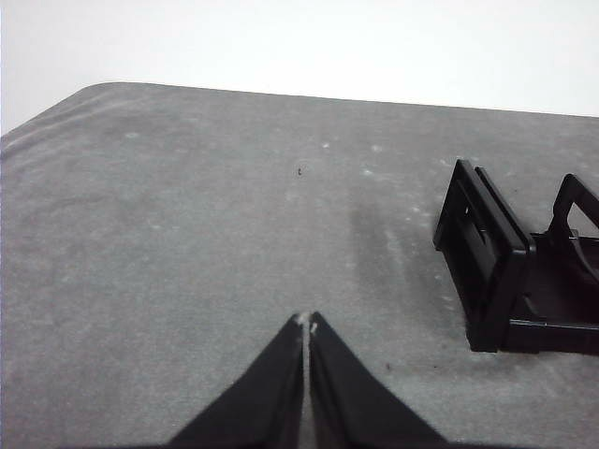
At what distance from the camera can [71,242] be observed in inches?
13.22

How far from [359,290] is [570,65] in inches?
22.92

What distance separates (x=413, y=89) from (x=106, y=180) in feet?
1.587

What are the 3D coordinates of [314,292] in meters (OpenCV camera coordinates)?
(0.005, 0.048, 0.305)

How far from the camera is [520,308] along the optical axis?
0.866 ft

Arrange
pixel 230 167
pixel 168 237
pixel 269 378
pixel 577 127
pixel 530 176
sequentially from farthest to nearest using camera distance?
pixel 577 127 → pixel 530 176 → pixel 230 167 → pixel 168 237 → pixel 269 378

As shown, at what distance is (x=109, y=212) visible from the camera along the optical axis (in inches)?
14.80

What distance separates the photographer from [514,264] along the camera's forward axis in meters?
0.231

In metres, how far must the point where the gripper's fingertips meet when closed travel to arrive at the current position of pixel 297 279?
0.193

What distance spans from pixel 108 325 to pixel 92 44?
1.856 feet

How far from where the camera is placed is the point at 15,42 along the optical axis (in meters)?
0.664

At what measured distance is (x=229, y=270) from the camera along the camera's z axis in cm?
31.8

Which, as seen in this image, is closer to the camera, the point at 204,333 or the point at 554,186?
the point at 204,333

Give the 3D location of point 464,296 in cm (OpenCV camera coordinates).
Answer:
(11.2, 5.1, 30.2)

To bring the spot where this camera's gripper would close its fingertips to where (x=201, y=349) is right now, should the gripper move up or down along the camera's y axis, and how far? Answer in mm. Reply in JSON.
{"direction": "down", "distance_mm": 45}

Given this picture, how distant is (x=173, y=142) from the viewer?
1.681 feet

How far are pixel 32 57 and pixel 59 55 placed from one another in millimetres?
46

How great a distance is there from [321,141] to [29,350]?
1.278ft

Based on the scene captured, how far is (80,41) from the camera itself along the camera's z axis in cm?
66.2

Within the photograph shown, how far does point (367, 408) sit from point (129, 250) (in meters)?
0.297

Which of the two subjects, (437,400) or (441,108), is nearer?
(437,400)

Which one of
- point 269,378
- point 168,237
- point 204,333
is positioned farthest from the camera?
point 168,237

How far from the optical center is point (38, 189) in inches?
15.84

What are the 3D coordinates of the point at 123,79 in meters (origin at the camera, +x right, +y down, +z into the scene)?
(-0.298, -0.237, 0.693)

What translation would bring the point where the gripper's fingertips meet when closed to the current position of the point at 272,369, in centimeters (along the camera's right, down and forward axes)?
(-0.8, 0.1, -3.4)

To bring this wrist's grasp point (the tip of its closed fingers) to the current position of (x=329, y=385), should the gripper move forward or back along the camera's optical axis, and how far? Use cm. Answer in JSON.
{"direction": "back", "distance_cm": 4.0}
